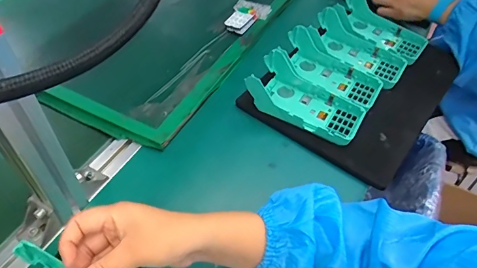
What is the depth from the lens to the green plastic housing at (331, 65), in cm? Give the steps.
Edges: (288, 33), (377, 96)
Actual size across the view ~ 17.3 cm
Size in the image = sqrt((377 - 288)**2 + (96 - 33)**2) = 109 px
Focal length ~ 380 px
Depth = focal length * actual size / size in the image = 380 * 17.3 / 109 = 60.3 cm
